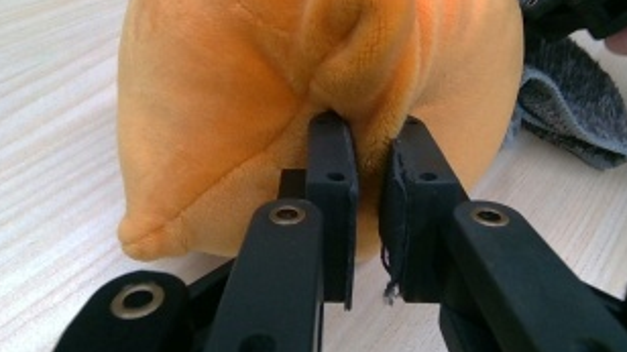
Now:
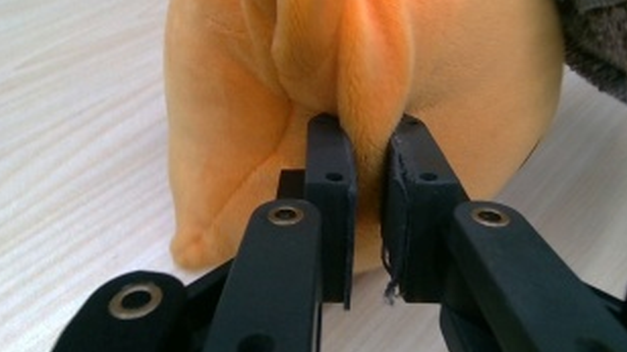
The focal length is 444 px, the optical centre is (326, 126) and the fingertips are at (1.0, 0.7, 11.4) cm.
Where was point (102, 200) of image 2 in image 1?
[18, 181]
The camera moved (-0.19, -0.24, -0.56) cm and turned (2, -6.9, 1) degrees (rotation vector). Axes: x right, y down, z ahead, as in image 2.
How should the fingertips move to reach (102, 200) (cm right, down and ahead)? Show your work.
Match in image 1: (18, 181)
Lens distortion: small, but the parallax is too slight for a reliable depth
Depth by eye ≈ 18.5 cm
Right of the camera = (x - centre x) × depth / focal length = (102 - 326) × 18.5 / 444 = -9.3 cm
Down from the camera = (y - centre y) × depth / focal length = (200 - 126) × 18.5 / 444 = 3.1 cm
Offset = (right, down, depth) - fingertips = (-9.3, 3.1, 18.5) - (1.0, 0.7, 11.4) = (-10.3, 2.4, 7.1) cm
Would closing now pinch that exact spot? no
